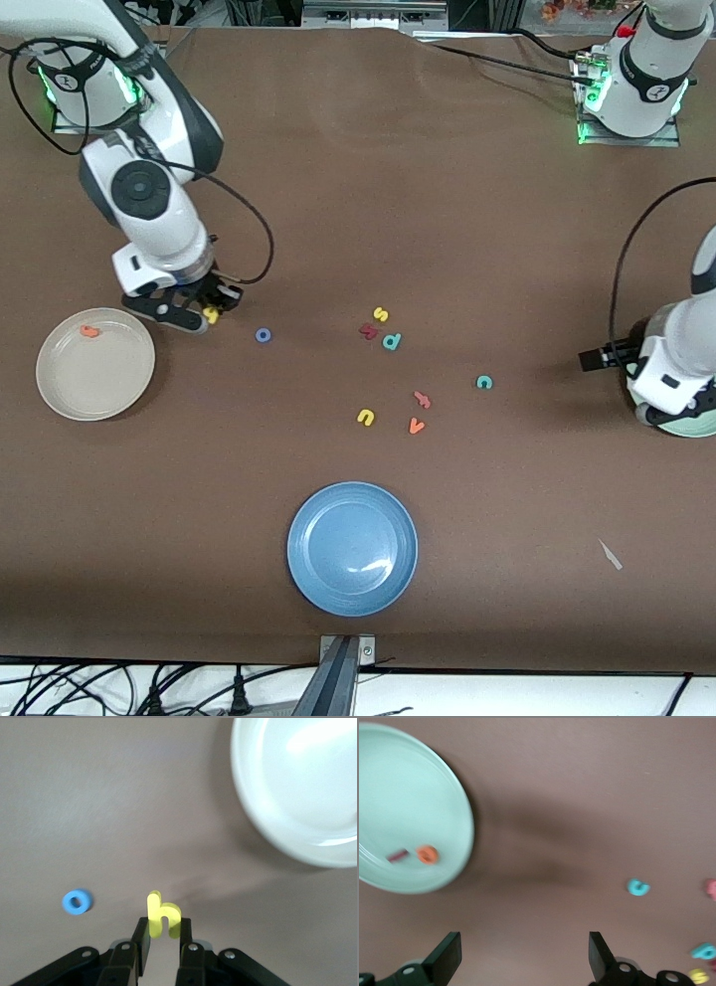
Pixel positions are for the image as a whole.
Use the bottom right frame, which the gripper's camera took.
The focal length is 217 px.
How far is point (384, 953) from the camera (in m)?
0.365
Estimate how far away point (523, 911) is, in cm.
32.6
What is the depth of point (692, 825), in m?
0.273
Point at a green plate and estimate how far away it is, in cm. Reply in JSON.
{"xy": [410, 807], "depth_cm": 27.1}
